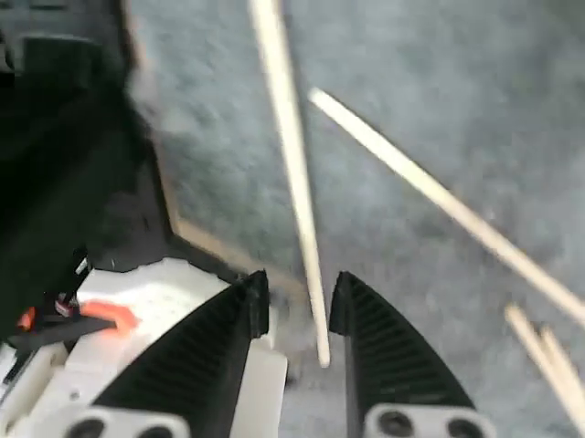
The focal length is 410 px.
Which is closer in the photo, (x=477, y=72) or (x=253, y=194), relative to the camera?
(x=477, y=72)

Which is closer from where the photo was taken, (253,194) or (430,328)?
(253,194)

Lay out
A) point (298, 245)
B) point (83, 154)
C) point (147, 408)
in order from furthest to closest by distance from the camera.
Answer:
point (298, 245)
point (83, 154)
point (147, 408)

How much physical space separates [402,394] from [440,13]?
10.3 cm

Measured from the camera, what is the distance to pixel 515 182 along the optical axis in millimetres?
150

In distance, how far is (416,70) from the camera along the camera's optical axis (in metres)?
0.130

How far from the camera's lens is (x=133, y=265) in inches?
7.53

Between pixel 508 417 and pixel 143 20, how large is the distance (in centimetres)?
26.5

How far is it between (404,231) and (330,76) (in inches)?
2.78

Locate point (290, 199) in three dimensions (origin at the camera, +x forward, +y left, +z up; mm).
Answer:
(164, -1, 6)

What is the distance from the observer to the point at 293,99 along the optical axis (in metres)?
0.138

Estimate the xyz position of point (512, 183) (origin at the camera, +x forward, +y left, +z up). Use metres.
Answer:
(0.151, -0.081, 0.011)

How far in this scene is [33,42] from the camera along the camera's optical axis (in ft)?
0.430

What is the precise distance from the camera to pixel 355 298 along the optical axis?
0.383ft

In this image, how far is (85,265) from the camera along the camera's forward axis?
19.8 cm

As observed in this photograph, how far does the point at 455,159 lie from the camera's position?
14.7cm

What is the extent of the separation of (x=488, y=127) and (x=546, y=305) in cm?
8.9

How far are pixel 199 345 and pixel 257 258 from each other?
3.56 inches

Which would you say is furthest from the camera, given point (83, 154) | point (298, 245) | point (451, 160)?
point (298, 245)

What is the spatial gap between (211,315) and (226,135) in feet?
0.228

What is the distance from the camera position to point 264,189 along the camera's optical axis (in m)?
0.162

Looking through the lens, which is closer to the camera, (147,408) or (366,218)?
(147,408)

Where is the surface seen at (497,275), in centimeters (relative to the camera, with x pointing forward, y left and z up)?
(16.9, -8.5, -2.5)
